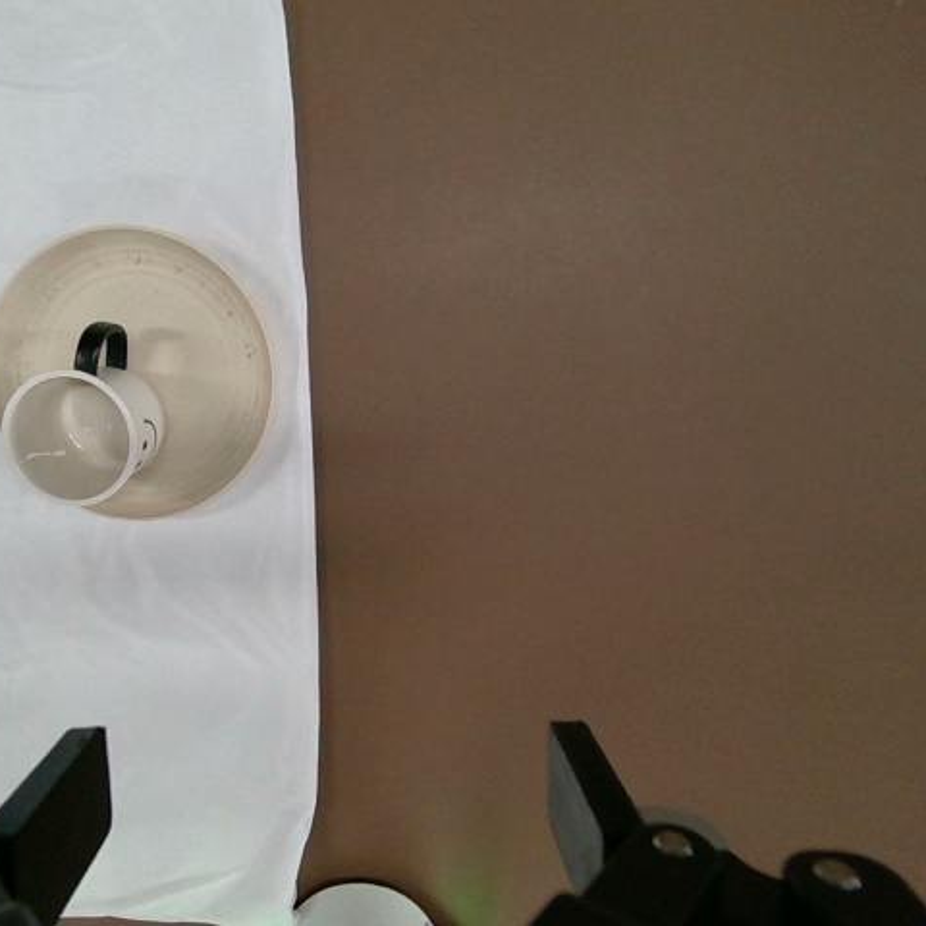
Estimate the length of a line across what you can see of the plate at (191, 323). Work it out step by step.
True size ≈ 22.4 cm
Edge pixels: (23, 265), (243, 467)
Size in pixels = √((243 − 23)² + (467 − 265)²) = 299 px
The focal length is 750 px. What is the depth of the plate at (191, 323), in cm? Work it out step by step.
Distance = focal length × true size / size in pixels = 750 × 22.4 / 299 = 56.2 cm
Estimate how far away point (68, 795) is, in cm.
12.9
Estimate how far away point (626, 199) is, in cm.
56.3
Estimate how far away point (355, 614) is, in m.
0.632
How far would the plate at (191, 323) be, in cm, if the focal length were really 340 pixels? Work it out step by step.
Distance = focal length × true size / size in pixels = 340 × 22.4 / 299 = 25.5 cm
